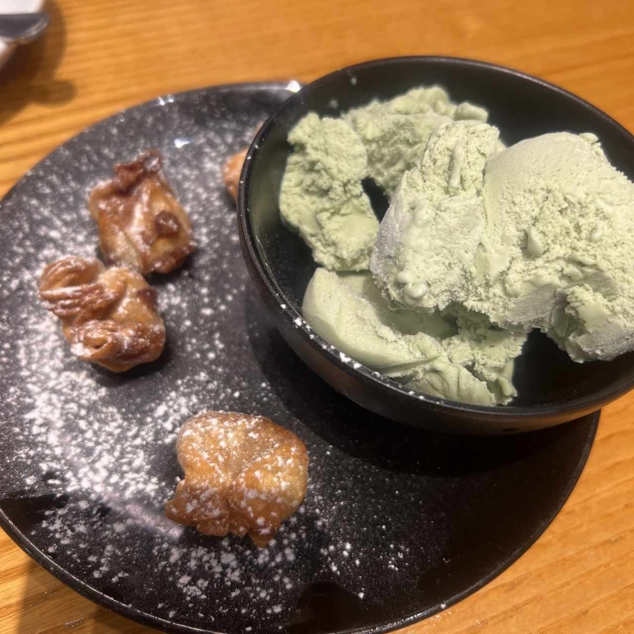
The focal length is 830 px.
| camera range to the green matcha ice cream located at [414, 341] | 0.25 m. |
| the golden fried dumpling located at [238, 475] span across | 0.04 m. |
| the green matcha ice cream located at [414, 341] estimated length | 0.07 m. |
